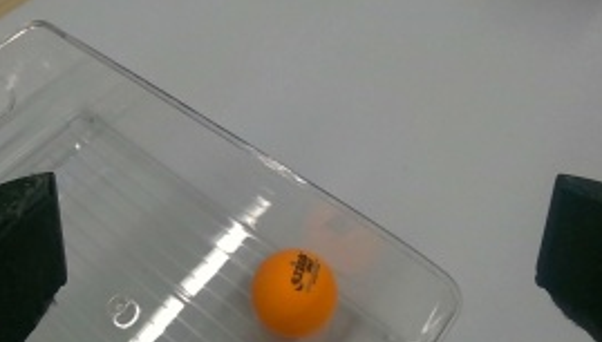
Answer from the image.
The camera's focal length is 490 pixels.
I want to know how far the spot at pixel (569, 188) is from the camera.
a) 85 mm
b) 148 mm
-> a
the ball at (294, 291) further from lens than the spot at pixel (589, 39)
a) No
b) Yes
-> a
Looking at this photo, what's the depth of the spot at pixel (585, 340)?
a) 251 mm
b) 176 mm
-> a
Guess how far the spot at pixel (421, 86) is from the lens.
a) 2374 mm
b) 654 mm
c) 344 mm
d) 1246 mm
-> c
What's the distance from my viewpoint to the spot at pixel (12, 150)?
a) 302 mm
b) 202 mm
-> a
